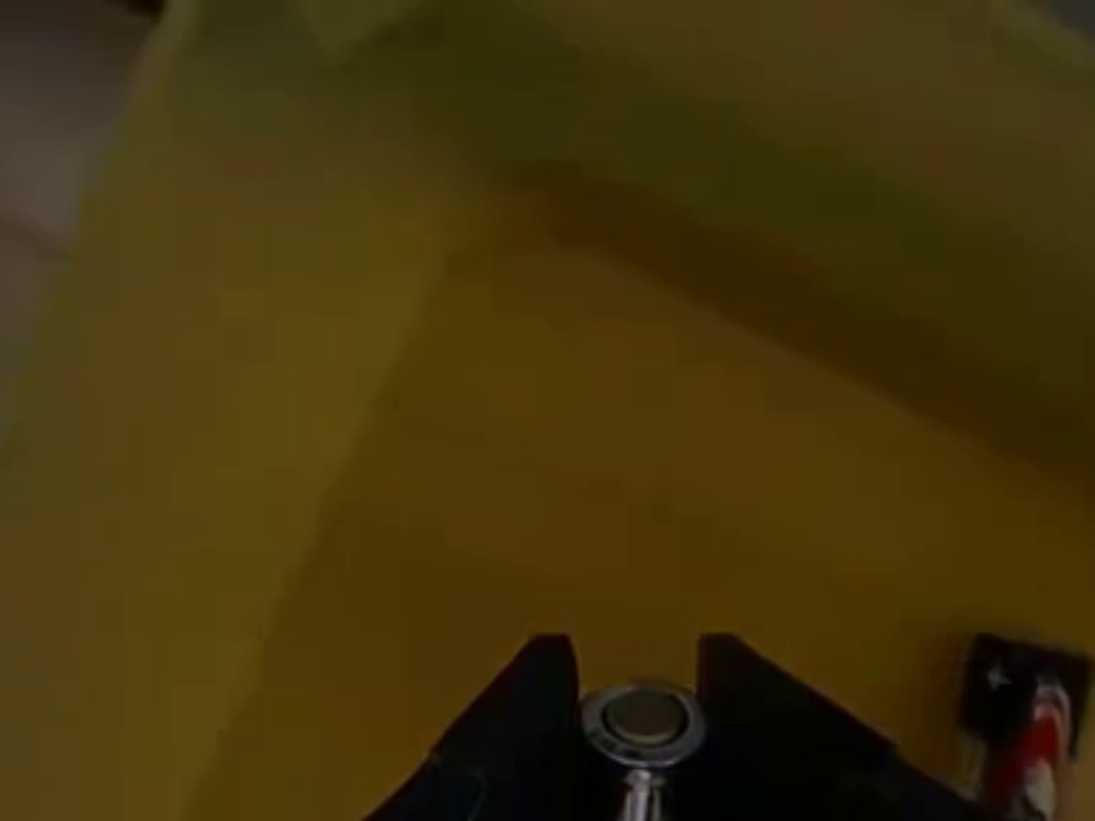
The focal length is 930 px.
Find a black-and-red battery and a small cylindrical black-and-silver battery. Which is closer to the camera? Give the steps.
Black-and-red battery: at (1027, 685), depth ≈ 11.3 cm
Small cylindrical black-and-silver battery: at (640, 716), depth ≈ 8.6 cm
Comparison: 8.6 < 11.3
Answer: small cylindrical black-and-silver battery
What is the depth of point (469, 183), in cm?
12.1
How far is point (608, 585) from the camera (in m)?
0.12
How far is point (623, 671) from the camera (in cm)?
12.2
